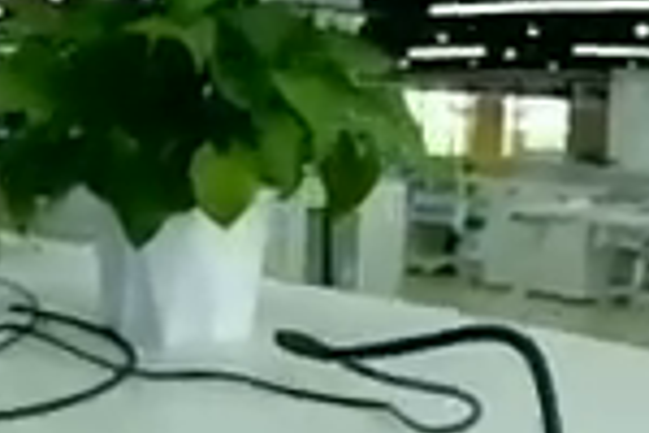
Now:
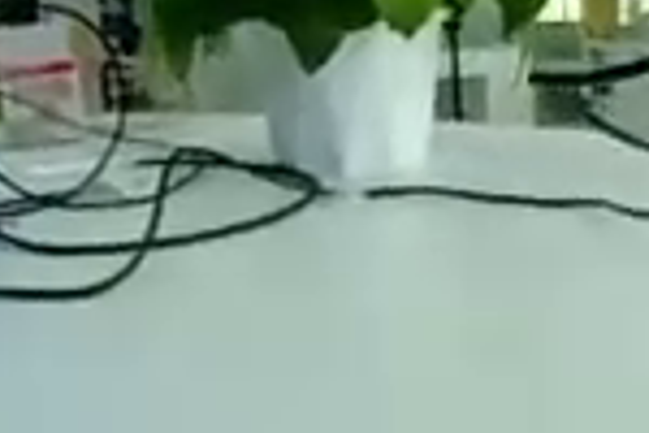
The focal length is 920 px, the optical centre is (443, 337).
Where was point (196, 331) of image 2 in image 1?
out of view
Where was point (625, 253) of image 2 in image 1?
out of view
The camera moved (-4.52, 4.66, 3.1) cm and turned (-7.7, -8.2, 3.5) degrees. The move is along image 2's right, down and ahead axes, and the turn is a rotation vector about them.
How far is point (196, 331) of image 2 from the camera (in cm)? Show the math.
Same point in image 1: out of view, so can't triangulate
Depth by eye ≈ 36.2 cm
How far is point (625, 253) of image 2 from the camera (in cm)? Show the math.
Same point in image 1: out of view, so can't triangulate
Depth by eye ≈ 45.0 cm
